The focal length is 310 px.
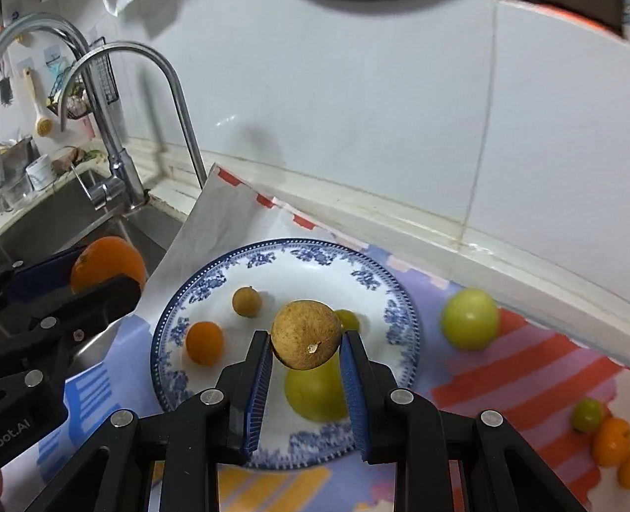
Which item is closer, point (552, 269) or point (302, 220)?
point (552, 269)

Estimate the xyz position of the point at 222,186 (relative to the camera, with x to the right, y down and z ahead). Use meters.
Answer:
(-0.087, -0.066, 0.276)

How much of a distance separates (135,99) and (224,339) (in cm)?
49.5

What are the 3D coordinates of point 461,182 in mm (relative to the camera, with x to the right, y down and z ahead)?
(115, -57, 216)

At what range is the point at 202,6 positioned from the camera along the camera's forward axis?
0.777 ft

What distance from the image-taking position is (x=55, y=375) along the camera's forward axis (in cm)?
6.2

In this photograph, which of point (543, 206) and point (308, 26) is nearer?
point (543, 206)

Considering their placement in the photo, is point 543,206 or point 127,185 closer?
point 543,206

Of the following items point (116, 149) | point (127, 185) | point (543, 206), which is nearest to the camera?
point (543, 206)

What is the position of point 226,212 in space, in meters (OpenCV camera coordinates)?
(-0.086, -0.043, 0.289)

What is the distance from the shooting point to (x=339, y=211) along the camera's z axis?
29.9cm

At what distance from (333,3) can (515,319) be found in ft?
0.978

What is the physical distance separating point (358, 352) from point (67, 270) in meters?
0.149

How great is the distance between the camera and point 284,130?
0.296m

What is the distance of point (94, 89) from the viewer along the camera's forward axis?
1.032 feet

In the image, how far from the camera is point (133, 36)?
1.102ft

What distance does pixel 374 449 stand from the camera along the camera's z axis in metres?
0.062

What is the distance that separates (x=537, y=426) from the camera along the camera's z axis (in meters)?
0.156

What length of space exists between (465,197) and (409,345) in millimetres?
123

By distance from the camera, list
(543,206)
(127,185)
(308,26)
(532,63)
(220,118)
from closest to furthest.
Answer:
(532,63)
(543,206)
(308,26)
(220,118)
(127,185)

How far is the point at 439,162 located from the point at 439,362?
0.155 m

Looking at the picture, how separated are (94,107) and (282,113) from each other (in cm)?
31.4

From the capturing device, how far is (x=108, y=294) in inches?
4.15
